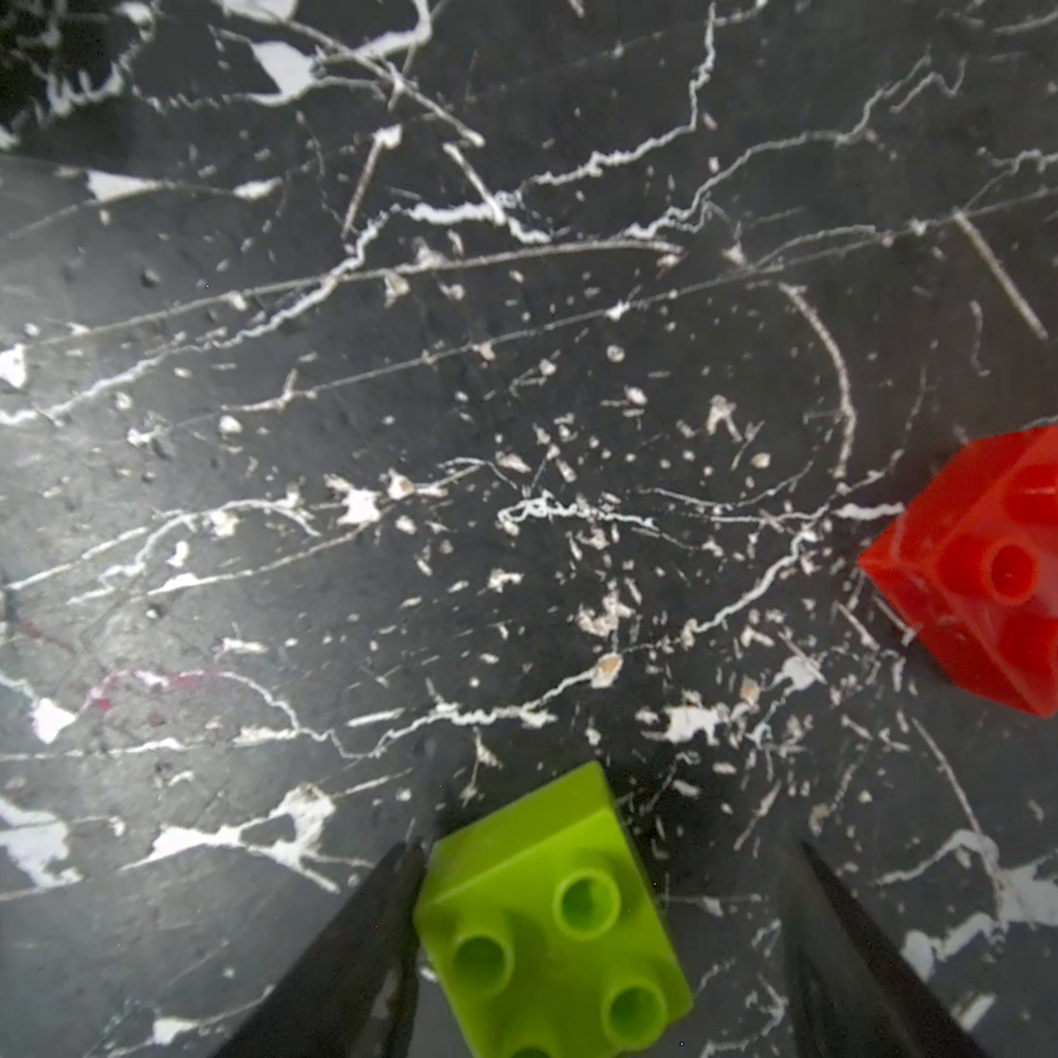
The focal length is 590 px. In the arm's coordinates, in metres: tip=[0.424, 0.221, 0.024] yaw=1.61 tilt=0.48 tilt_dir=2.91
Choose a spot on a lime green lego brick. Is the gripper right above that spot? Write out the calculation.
Lime green lego brick: at (542, 931)
Where the gripper would land: (607, 876)
Offset right in the image ≈ -0.011 m
Offset up in the image ≈ -0.002 m
Image right, in the arm's axes = (cos(yaw), sin(yaw)) = (cos(1.61), sin(1.61)) = (-0.039, 0.999)
Image up, in the arm's axes = (-sin(yaw), cos(yaw)) = (-0.999, -0.039)
Move = offset right · image right + offset up · image up = -0.011 · (-0.039, 0.999) + (-0.002) · (-0.999, -0.039) = (0.002, -0.011) m
New position = tip + move = (0.424, 0.221) + (0.002, -0.011) = (0.426, 0.210) m
Length of the move = √(0.002² + (-0.011)²) = 0.011 m
Lined up (within 0.02 m)? 0.011 < 0.02, so yes
